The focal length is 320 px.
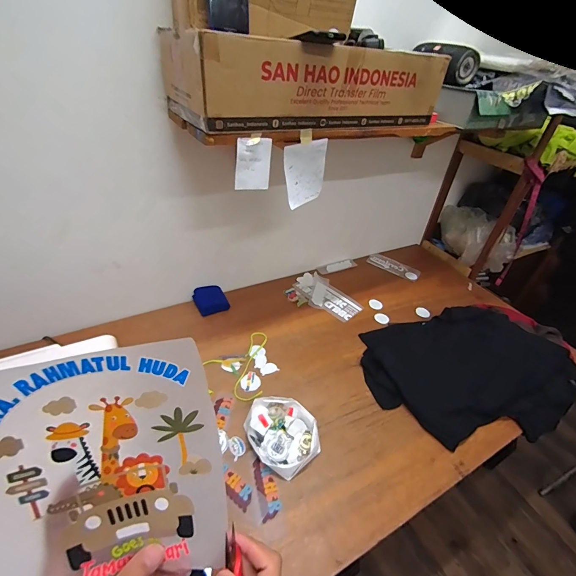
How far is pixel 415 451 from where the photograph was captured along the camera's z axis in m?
0.856

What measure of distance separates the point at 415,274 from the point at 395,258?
0.137m

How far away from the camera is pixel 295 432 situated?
33.29 inches

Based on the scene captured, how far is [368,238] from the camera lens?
156.3 centimetres

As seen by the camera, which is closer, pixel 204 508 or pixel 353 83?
pixel 204 508

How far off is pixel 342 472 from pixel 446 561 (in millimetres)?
1072

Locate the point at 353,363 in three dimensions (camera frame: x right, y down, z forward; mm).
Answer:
(215, 248, 1058)

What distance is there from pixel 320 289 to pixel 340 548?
879 millimetres

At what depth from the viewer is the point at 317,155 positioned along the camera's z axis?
2.544ft

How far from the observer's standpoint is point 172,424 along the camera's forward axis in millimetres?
255

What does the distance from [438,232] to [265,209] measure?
1.040 metres

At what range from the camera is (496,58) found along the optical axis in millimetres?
905

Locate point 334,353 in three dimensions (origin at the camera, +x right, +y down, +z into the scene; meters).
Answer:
(0.155, 0.219, 1.085)

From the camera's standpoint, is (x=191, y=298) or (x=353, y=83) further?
(x=191, y=298)

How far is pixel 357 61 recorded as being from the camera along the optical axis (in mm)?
689

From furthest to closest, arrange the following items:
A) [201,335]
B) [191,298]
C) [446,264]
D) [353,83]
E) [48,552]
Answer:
[446,264], [191,298], [201,335], [353,83], [48,552]

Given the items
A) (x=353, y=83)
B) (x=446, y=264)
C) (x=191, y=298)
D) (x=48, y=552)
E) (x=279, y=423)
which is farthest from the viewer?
(x=446, y=264)

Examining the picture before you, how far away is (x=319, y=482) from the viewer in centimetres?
77.6

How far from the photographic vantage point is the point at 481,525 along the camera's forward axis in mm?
1466

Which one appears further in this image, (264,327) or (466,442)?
(264,327)

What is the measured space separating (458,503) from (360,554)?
1130mm

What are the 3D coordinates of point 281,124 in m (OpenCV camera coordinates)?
(-0.013, -0.345, 0.683)

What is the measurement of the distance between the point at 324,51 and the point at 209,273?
814mm
